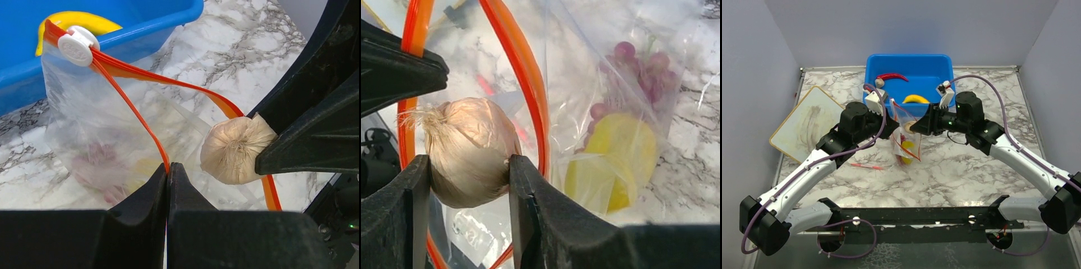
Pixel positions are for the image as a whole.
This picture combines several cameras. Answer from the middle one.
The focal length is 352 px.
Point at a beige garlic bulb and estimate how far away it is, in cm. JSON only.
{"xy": [468, 149], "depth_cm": 13.8}
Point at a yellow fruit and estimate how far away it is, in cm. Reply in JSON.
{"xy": [612, 161], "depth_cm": 28.2}
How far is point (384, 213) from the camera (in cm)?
8.3
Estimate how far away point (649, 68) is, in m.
0.342
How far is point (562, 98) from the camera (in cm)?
39.7
